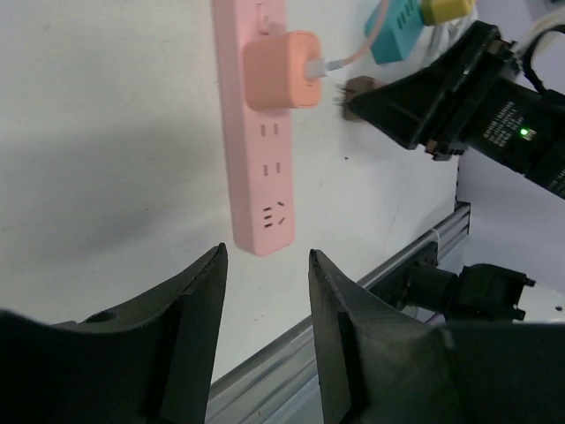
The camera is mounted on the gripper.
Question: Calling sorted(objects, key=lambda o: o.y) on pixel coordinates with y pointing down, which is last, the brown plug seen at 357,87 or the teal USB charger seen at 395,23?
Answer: The brown plug.

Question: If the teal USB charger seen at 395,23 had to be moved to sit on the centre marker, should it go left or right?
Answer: Left.

